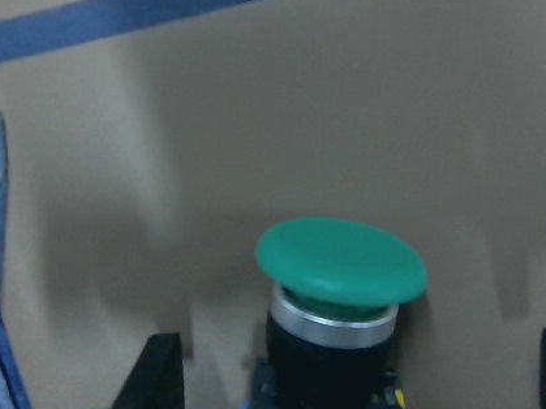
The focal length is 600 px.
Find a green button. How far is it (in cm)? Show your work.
Pixel: (334, 261)
Endpoints: (257, 249), (425, 275)
Apparent size = sqrt((425 - 257)^2 + (275 - 249)^2) = 170 px
Real size: about 3.7 cm
Depth = focal length * real size / apparent size = 600 * 3.7 / 170 = 13.1 cm
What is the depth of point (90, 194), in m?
0.153
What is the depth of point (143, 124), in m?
0.152
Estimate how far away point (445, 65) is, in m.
0.155
